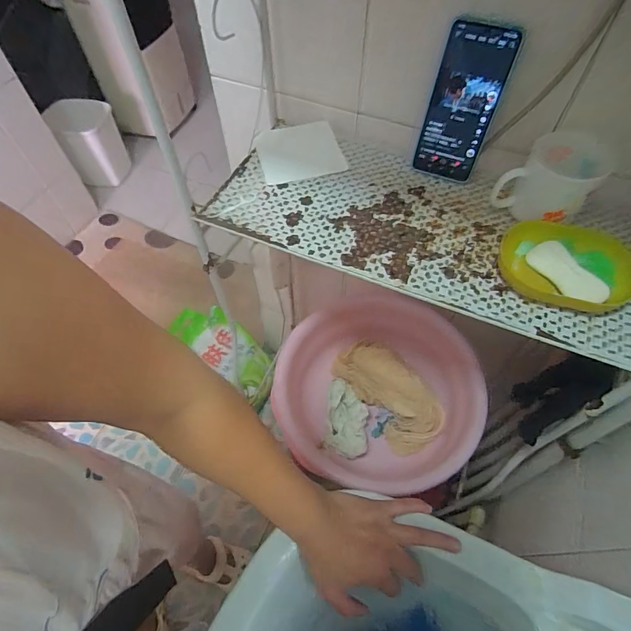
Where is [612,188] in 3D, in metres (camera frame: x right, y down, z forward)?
(0.350, -0.150, 0.475)

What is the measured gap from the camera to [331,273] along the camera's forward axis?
0.96 meters

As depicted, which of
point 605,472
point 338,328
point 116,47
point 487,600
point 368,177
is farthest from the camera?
point 116,47

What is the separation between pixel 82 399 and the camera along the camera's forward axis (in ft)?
0.81

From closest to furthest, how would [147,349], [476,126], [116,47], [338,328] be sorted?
[147,349]
[476,126]
[338,328]
[116,47]

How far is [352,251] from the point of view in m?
0.48

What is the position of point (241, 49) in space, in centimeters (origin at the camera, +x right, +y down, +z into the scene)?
(-10.8, -38.8, 58.7)

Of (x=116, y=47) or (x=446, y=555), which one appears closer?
(x=446, y=555)

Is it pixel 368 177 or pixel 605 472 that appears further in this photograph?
pixel 605 472

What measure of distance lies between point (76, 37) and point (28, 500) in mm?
2114

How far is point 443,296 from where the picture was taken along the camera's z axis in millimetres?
436

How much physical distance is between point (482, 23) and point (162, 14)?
1690 mm

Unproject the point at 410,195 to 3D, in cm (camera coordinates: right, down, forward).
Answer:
(12.3, -15.6, 52.3)

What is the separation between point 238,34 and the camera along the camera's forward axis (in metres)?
0.57

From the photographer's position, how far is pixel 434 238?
480 mm

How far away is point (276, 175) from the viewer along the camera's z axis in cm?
54.9

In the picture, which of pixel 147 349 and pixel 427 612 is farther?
pixel 427 612

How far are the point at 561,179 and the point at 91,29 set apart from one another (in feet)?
6.28

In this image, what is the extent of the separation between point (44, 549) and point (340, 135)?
1.890ft

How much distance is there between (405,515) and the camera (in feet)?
1.37

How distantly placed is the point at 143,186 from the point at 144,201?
0.239 feet

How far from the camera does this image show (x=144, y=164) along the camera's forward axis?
1.96 m

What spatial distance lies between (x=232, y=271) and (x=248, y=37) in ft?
3.40
